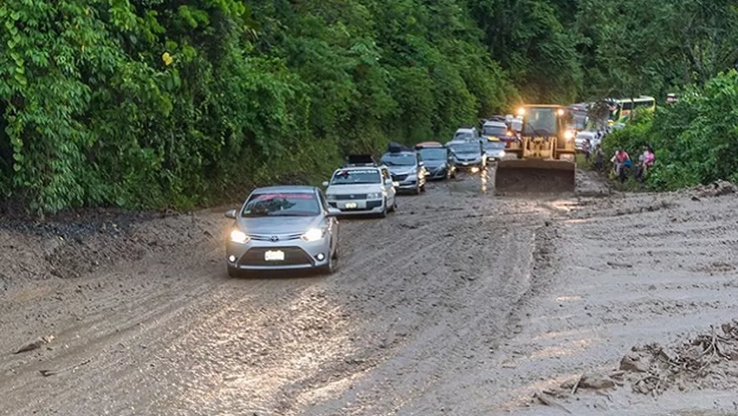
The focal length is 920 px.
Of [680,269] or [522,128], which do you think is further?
[522,128]

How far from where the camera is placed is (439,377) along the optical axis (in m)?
9.33

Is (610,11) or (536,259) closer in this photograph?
(536,259)

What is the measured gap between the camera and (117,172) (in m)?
22.0

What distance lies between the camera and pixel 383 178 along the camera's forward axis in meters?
27.7

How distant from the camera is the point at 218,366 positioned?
32.6 ft

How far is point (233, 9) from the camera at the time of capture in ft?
75.3

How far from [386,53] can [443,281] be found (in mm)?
39302

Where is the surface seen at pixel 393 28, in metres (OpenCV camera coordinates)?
(1.47, -10.63, 54.50)

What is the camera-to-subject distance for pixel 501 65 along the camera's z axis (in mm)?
76000

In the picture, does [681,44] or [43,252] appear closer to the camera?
[43,252]

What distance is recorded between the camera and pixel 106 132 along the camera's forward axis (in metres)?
20.0

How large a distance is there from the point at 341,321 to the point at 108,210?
34.7 feet

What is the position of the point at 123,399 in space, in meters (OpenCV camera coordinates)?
(-2.33, 1.81, 8.69)

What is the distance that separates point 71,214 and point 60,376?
1050 centimetres

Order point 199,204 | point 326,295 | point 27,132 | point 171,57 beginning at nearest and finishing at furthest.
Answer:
point 326,295 < point 27,132 < point 171,57 < point 199,204

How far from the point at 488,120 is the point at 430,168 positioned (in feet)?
81.1

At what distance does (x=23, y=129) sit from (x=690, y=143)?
22.3 metres

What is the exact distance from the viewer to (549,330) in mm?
11406

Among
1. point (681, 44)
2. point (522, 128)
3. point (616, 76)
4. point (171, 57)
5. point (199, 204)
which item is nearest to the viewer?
point (171, 57)

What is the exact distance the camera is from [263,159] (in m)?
30.8

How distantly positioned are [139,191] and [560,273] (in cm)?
1187

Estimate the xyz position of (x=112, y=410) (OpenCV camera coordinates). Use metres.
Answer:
(-2.34, 1.84, 8.37)
